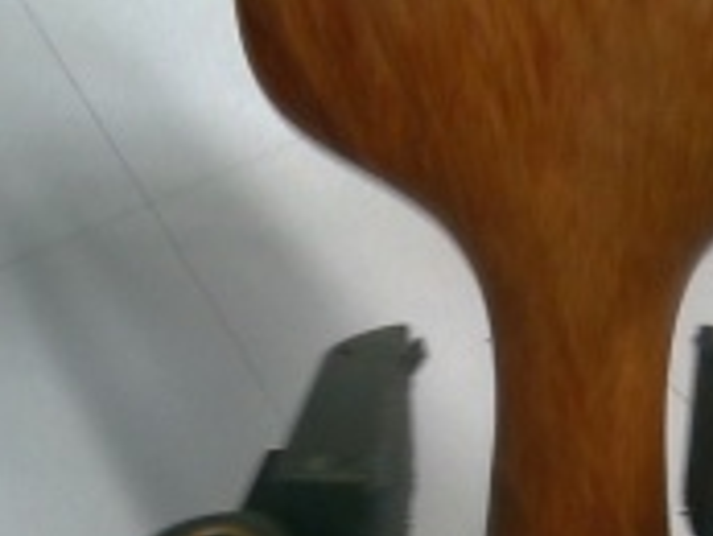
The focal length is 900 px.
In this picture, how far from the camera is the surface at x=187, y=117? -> The picture puts the surface at x=187, y=117 at a depth of 32.6 cm.
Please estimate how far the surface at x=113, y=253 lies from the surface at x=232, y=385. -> The distance from the surface at x=113, y=253 to the surface at x=232, y=385 is 6.6 cm.
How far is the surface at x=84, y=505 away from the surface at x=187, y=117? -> The real-world distance between the surface at x=84, y=505 and the surface at x=187, y=117 is approximately 14.6 cm.
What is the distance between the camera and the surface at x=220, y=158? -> The distance from the camera to the surface at x=220, y=158 is 31.1 cm.
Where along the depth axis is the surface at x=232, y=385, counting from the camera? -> As far as I can tell, the surface at x=232, y=385 is 25.1 cm from the camera.
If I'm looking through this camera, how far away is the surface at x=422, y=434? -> The camera's distance to the surface at x=422, y=434 comes out to 23.3 cm.
